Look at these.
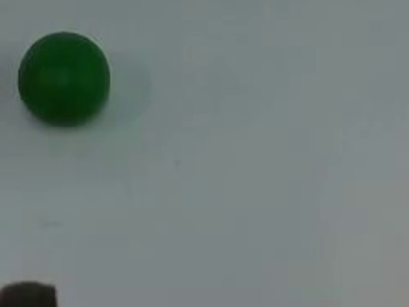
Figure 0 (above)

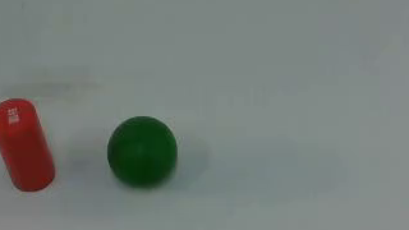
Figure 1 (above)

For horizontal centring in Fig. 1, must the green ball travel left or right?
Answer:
right
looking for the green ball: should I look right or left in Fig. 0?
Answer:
left
